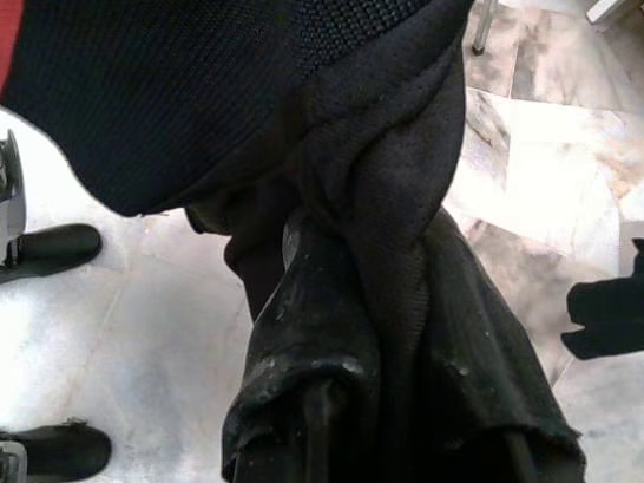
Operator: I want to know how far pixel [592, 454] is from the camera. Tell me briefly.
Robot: The z-distance from the camera to pixel [592, 454] is 83.2 centimetres.
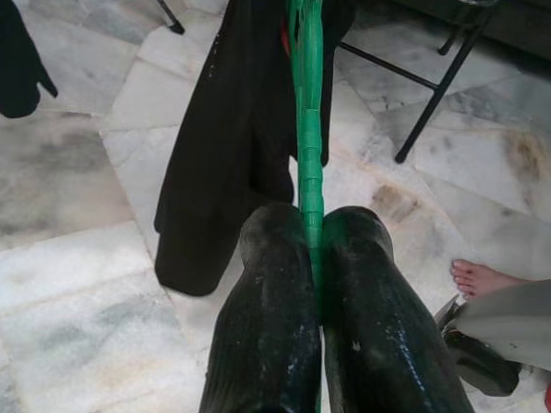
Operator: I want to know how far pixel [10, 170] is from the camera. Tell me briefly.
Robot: The z-distance from the camera to pixel [10, 170] is 77.5 centimetres.
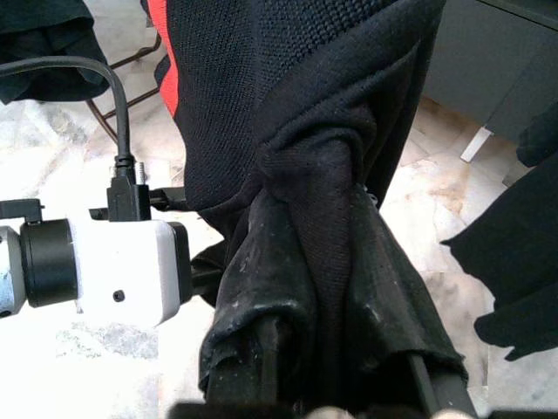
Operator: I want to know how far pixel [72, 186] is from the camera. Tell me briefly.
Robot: The z-distance from the camera to pixel [72, 186] is 104.5 centimetres.
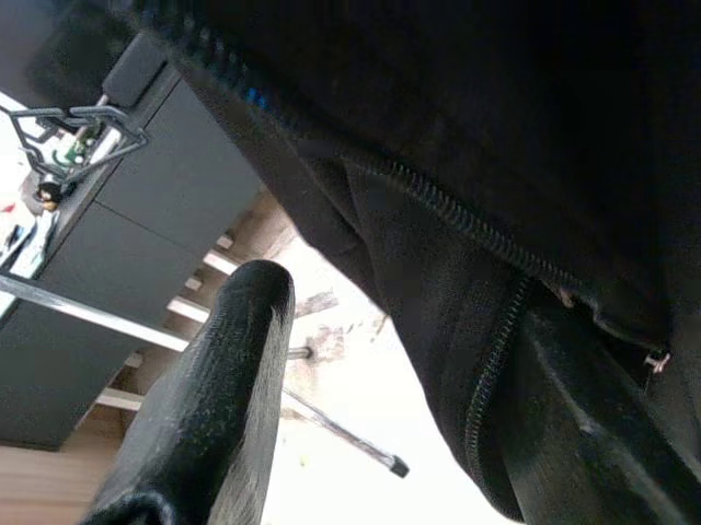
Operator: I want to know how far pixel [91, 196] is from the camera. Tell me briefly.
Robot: The z-distance from the camera to pixel [91, 196] is 91.3 centimetres.
